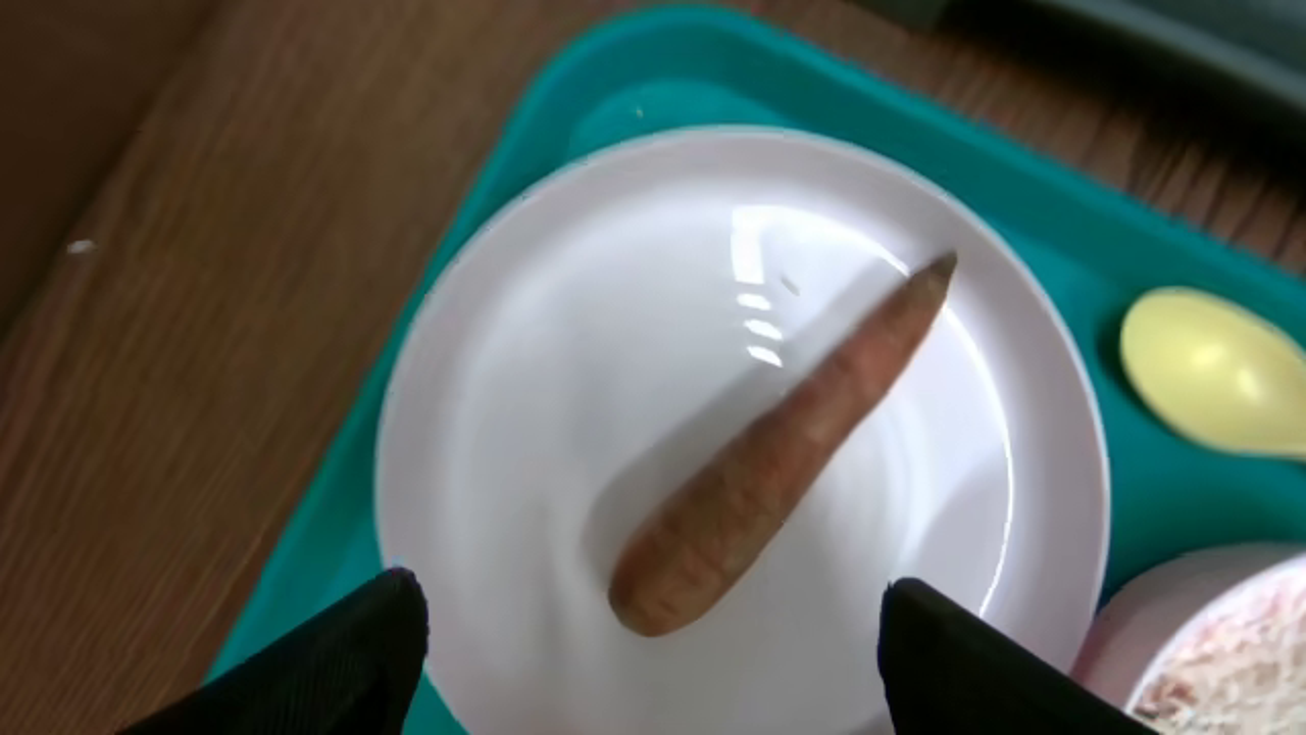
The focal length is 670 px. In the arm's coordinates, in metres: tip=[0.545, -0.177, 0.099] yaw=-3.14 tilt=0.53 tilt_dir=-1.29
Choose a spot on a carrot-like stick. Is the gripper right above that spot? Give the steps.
Carrot-like stick: pixel (709, 529)
Spot straight below the gripper: (693, 522)
Error right in the picture ≈ 0.003 m
Error up in the picture ≈ -0.002 m
Picture right, in the arm's axes = (cos(yaw), sin(yaw)) = (cos(-3.14), sin(-3.14)) = (-1.000, -0.002)
Picture up, in the arm's axes = (-sin(yaw), cos(yaw)) = (0.002, -1.000)
Move = error right × picture right + error up × picture up = 0.003 × (-1.000, -0.002) + (-0.002) × (0.002, -1.000) = (-0.003, 0.002) m
Target = tip + move = (0.545, -0.177) + (-0.003, 0.002) = (0.542, -0.175) m
Length of the move = √((-0.003)² + 0.002²) = 0.004 m
Lined up (within 0.02 m)? 0.004 < 0.02, so yes
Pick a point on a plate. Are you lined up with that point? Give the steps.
Plate: pixel (656, 288)
Spot straight below the gripper: (693, 522)
Error right in the picture ≈ -0.014 m
Error up in the picture ≈ 0.061 m
Picture right, in the arm's axes = (cos(yaw), sin(yaw)) = (cos(-3.14), sin(-3.14)) = (-1.000, -0.002)
Picture up, in the arm's axes = (-sin(yaw), cos(yaw)) = (0.002, -1.000)
Move = error right × picture right + error up × picture up = -0.014 × (-1.000, -0.002) + 0.061 × (0.002, -1.000) = (0.014, -0.061) m
Target = tip + move = (0.545, -0.177) + (0.014, -0.061) = (0.559, -0.238) m
Length of the move = √(0.014² + (-0.061)²) = 0.063 m
Lined up (within 0.02 m)? 0.063 ≥ 0.02, so no
